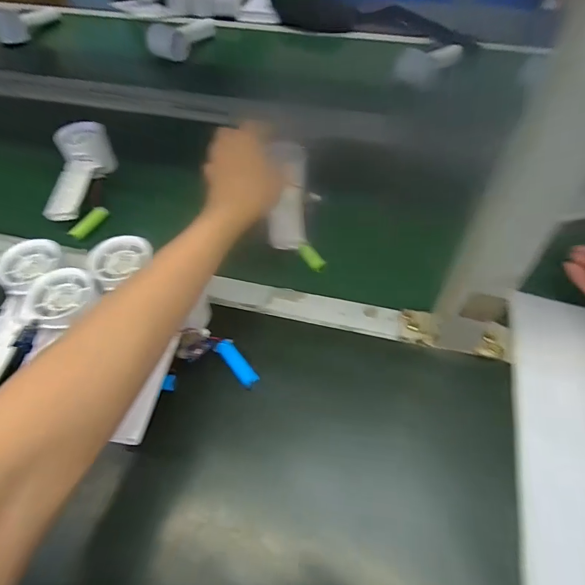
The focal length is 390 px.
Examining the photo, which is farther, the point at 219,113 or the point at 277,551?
the point at 219,113

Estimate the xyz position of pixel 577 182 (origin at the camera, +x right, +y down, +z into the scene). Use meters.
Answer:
(0.373, -0.144, 0.508)

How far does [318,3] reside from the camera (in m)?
0.918

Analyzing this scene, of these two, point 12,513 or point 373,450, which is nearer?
point 12,513

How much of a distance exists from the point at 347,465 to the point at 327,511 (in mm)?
72

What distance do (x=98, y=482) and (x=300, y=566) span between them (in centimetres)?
31.2

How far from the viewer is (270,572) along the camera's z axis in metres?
0.529

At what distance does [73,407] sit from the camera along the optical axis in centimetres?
22.4

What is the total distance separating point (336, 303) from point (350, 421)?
30.4cm

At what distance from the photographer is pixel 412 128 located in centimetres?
63.2

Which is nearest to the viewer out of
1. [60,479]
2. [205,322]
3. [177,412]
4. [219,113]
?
[60,479]

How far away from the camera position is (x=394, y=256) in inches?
25.75

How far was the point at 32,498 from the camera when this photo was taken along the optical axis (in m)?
0.199

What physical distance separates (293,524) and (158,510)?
7.94 inches

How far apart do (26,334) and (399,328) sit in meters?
0.342

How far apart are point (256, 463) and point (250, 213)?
0.405 metres

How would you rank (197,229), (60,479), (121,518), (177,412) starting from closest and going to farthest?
1. (60,479)
2. (197,229)
3. (121,518)
4. (177,412)

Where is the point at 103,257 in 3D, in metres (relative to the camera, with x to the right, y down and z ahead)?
(-0.184, -0.034, 0.377)

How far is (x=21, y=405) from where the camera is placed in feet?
0.665

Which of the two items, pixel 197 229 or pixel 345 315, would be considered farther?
pixel 345 315

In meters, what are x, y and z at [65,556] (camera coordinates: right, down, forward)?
(-0.218, 0.253, 0.372)

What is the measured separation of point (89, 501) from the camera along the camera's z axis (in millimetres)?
402

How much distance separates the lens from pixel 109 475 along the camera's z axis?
0.429 meters
